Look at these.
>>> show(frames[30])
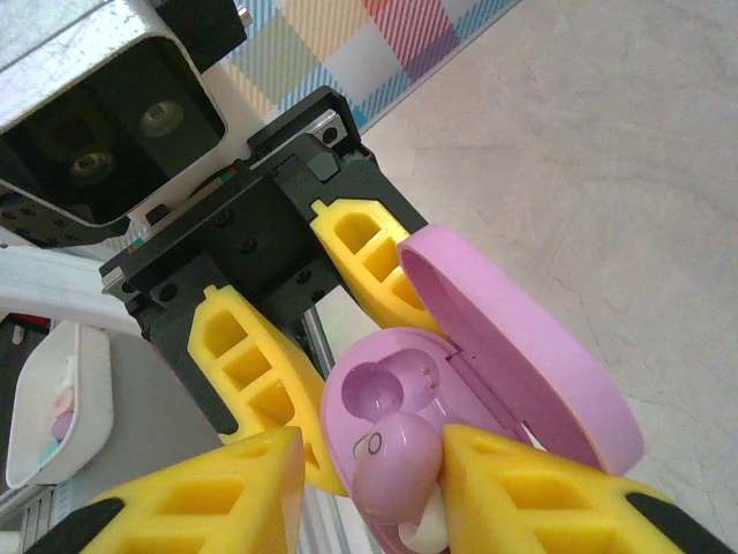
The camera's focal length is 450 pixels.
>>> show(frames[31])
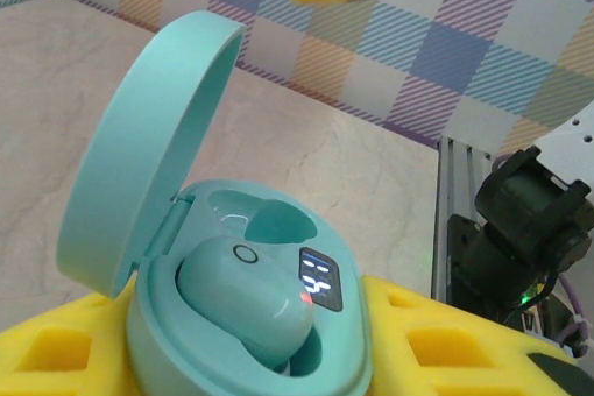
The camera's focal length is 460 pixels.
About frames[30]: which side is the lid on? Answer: right
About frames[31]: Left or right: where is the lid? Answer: left
